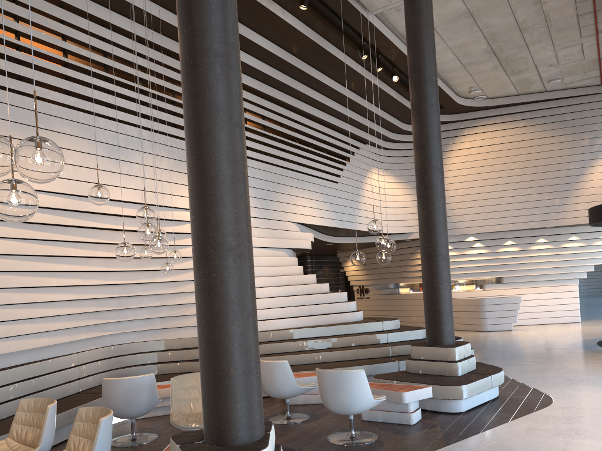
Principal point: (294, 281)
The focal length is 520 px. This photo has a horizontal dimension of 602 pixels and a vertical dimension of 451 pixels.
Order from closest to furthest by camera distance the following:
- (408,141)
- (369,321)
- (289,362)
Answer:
(289,362)
(369,321)
(408,141)

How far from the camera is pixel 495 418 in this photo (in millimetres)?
5782

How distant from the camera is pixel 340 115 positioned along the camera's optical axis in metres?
11.8

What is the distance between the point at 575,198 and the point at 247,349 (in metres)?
12.9

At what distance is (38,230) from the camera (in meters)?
5.94

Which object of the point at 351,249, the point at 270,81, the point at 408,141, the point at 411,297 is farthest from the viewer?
the point at 351,249

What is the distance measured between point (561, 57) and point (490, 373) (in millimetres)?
8248

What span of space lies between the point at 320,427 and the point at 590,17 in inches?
354

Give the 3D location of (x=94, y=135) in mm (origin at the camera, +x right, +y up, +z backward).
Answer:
(-2515, 1827, -6498)

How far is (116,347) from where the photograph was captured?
769cm

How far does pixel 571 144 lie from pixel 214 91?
13021mm

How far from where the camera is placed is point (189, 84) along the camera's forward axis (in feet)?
10.2

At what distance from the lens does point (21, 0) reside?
5.89m

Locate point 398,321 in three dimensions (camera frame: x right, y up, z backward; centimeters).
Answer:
(180, -70, -905)

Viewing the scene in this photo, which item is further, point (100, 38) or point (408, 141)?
point (408, 141)

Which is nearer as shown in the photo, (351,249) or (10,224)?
(10,224)

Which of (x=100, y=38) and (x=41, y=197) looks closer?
(x=41, y=197)

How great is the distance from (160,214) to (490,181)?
993 centimetres

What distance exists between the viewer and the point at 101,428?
375 centimetres

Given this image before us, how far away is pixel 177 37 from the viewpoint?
25.2ft

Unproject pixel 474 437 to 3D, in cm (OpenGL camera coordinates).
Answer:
(178, -155, -515)

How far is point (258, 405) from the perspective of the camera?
3.16 meters

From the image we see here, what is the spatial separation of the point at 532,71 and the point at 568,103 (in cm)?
213
